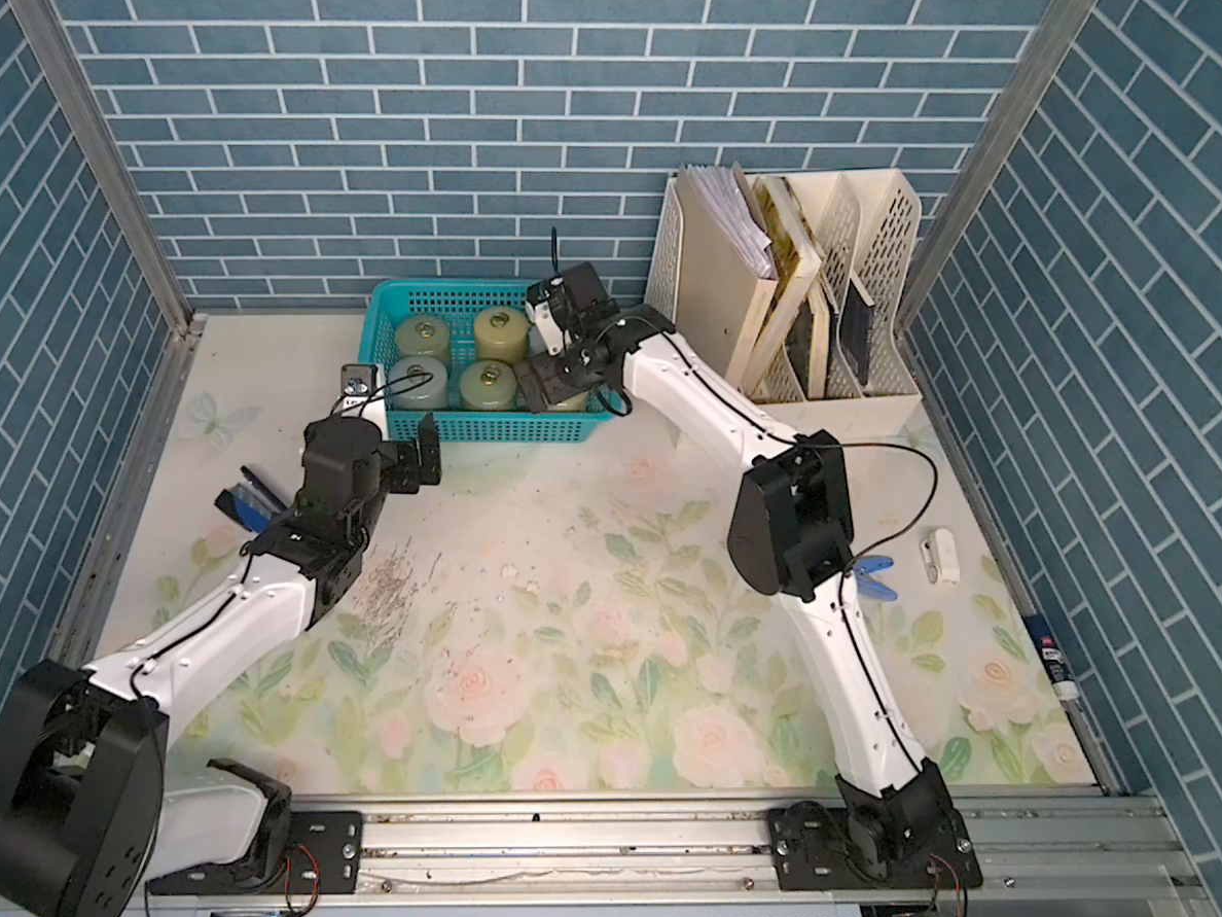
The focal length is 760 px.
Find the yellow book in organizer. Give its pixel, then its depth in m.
(786, 259), 0.944 m
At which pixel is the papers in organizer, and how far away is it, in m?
(723, 192), 0.963 m
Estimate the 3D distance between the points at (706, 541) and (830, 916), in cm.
40.5
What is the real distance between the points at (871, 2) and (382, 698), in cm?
98.7
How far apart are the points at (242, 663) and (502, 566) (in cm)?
45.1
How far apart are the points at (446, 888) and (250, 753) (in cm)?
25.2
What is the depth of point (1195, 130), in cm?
73.2
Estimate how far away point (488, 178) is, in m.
1.08
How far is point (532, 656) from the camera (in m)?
0.89
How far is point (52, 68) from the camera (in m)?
0.92
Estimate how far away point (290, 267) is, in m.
1.20
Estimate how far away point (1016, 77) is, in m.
0.95
